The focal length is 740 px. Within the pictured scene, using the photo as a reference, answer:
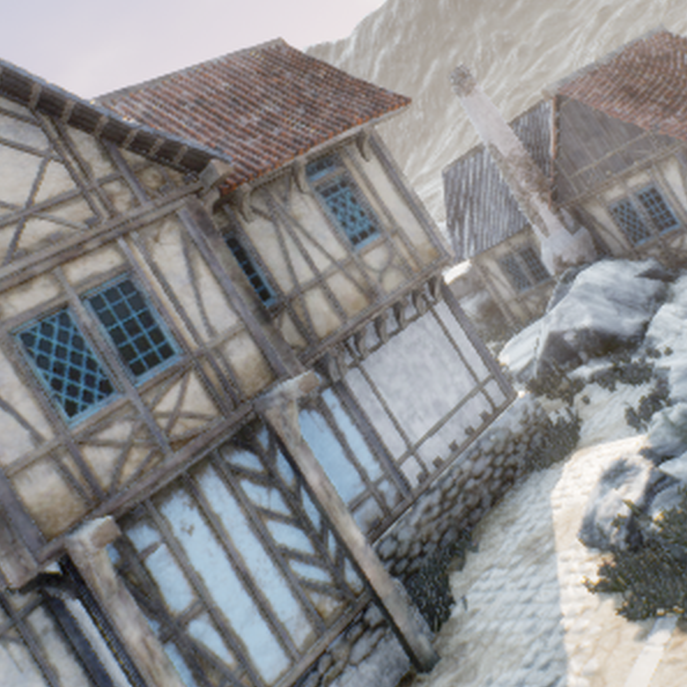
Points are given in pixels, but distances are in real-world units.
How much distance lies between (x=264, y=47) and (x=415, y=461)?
9146 mm

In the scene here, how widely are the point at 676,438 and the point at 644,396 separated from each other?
7.77ft

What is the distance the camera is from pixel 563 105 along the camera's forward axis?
18693mm

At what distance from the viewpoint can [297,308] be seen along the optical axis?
12.3 metres

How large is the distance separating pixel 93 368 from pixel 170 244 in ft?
6.23

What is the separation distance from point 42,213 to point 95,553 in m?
4.12

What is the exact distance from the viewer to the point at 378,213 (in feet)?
44.1

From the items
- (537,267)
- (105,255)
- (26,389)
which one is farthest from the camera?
(537,267)

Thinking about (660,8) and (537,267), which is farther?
(660,8)

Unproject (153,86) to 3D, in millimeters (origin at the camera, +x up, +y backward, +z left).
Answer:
(5028, -14091, 3676)

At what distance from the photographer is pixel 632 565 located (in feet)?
29.8

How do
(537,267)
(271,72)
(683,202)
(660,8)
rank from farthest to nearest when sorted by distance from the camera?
(660,8), (537,267), (683,202), (271,72)

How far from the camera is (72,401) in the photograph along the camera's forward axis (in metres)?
9.42

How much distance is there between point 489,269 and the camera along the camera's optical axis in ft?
80.8

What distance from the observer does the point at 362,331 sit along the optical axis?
13.0 metres

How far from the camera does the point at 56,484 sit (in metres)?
9.20

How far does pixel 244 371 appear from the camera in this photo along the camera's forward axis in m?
10.5

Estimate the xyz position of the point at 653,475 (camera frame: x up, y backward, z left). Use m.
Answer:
(-1.63, -9.72, -4.02)

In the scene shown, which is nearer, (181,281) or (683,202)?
(181,281)

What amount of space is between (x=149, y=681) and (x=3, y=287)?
15.2 ft

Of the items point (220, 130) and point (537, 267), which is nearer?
point (220, 130)

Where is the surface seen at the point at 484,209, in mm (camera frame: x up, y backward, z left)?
(4530, -24031, -4735)

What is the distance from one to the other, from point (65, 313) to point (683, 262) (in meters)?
15.7
